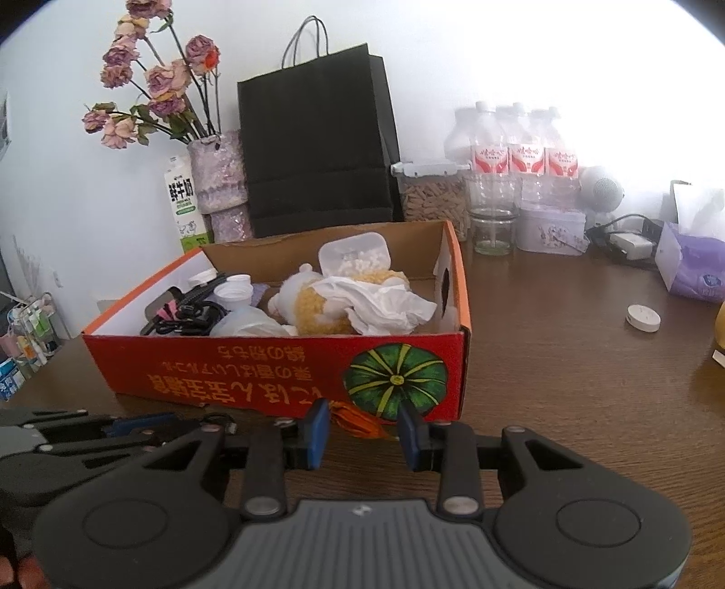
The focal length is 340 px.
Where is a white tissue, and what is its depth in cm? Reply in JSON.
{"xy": [379, 309], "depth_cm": 22.4}
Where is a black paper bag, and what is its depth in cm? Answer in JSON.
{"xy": [318, 123], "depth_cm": 45.3}
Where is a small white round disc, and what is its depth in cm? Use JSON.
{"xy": [640, 316], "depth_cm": 25.2}
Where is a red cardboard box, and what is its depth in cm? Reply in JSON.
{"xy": [268, 375], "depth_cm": 20.2}
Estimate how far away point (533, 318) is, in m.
0.295
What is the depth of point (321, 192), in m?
0.511
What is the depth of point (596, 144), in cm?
42.0
